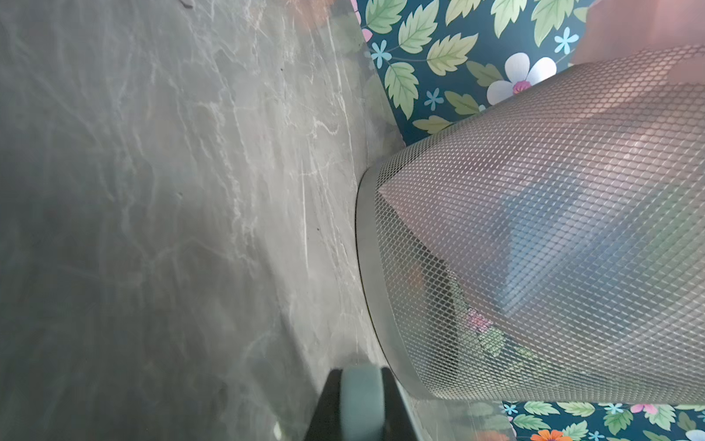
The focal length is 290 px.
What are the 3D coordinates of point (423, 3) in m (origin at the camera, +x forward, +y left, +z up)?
(0.400, -0.099, 0.280)

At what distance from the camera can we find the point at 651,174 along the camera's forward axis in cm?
13.6

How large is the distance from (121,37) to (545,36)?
1.530 ft

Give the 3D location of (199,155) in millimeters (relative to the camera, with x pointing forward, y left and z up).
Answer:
(120, 61, 24)

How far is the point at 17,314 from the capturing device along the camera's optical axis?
67mm

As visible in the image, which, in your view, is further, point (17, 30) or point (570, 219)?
point (570, 219)

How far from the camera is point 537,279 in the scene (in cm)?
16.9

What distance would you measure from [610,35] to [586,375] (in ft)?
0.607

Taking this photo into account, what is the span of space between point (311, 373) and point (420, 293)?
0.294 ft

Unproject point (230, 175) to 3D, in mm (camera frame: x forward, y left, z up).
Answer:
(131, 53, 18)

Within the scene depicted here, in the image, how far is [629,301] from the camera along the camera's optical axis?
146 millimetres

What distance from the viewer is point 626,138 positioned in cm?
14.3

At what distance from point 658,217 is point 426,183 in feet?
0.399

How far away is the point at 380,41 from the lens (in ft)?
1.422

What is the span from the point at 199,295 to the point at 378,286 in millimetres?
123

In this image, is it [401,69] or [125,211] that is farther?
[401,69]

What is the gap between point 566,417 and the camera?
63.9 cm

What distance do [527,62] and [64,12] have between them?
1.547 feet

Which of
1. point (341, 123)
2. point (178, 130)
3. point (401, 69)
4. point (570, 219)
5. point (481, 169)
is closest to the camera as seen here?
point (178, 130)

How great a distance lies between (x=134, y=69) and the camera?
106 millimetres

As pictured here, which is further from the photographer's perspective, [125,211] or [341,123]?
[341,123]

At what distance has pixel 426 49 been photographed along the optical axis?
42.2 centimetres

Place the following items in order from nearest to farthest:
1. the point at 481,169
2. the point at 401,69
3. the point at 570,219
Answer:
the point at 570,219 → the point at 481,169 → the point at 401,69
